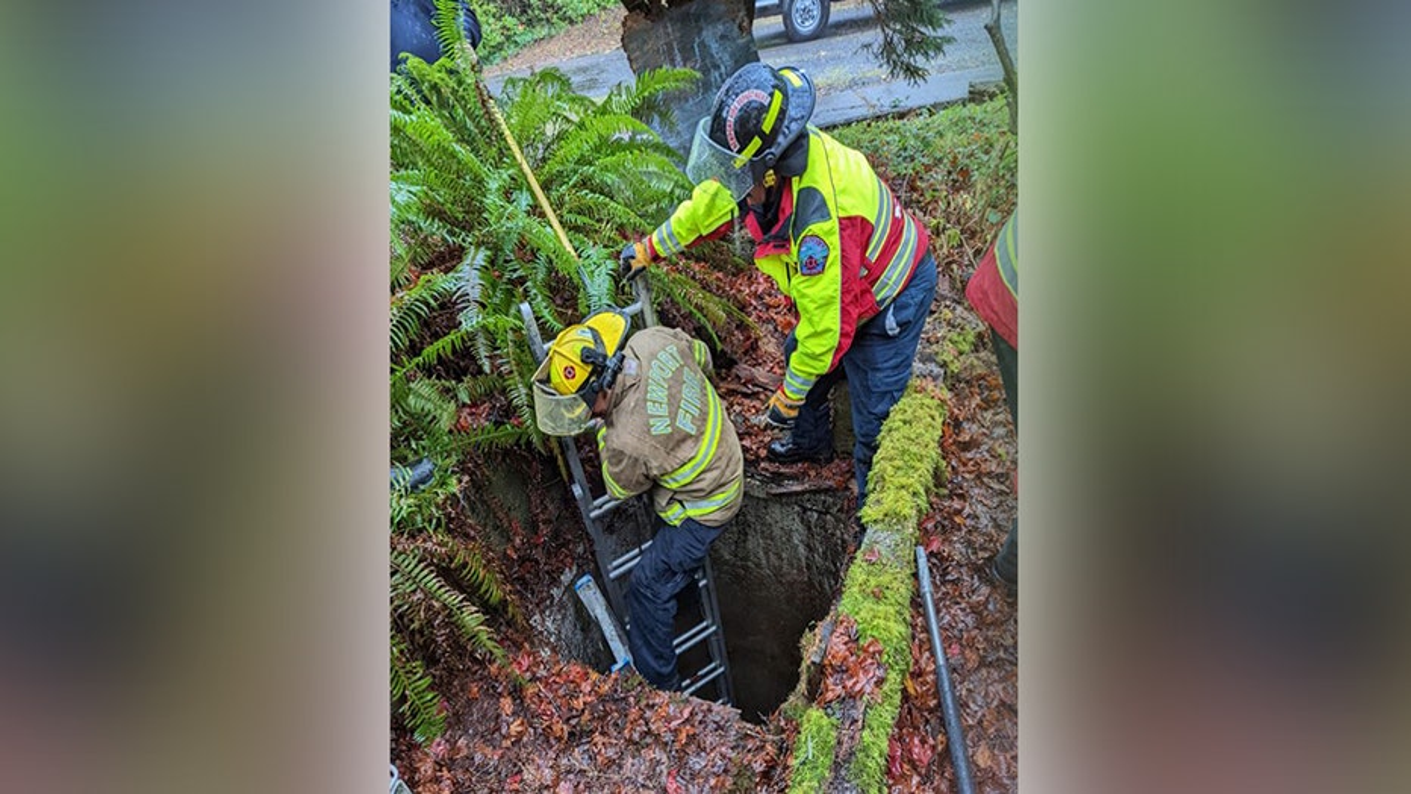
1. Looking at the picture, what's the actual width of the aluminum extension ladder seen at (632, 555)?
Approx. 0.46 metres.
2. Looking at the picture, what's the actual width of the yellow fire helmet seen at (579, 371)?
Approx. 0.23 metres.
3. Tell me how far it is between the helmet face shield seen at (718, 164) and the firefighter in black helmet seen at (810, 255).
Approx. 0.43 metres.
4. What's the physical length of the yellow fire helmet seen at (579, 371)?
Approx. 0.45 metres.
